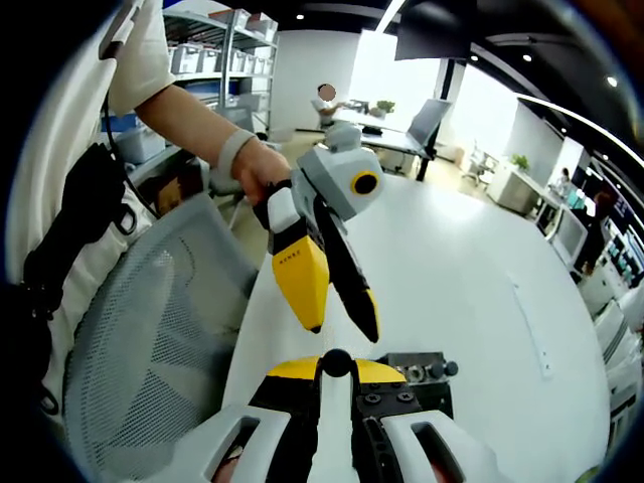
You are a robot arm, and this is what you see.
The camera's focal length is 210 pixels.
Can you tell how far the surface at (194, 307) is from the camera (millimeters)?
approximately 234 millimeters
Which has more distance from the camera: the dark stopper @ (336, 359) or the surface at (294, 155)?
the surface at (294, 155)
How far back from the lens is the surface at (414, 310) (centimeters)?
approximately 31.6 centimeters
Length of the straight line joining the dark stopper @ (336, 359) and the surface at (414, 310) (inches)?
approximately 9.8 inches
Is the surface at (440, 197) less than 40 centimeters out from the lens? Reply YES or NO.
NO
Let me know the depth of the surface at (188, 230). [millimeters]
approximately 230 millimeters
